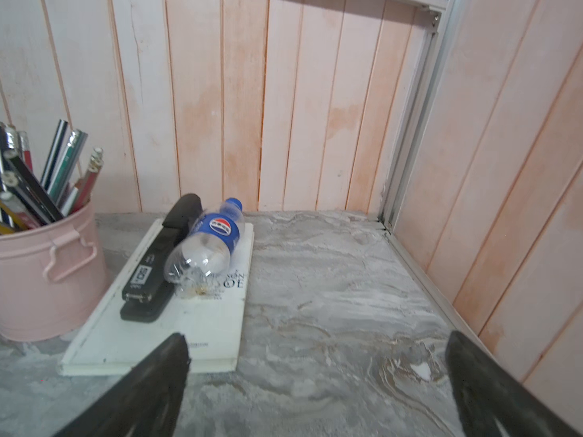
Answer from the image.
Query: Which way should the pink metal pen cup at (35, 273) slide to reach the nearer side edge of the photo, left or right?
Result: left
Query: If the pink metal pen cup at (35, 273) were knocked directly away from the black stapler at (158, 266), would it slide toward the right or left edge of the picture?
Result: left
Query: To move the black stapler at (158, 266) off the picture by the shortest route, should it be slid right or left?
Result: left
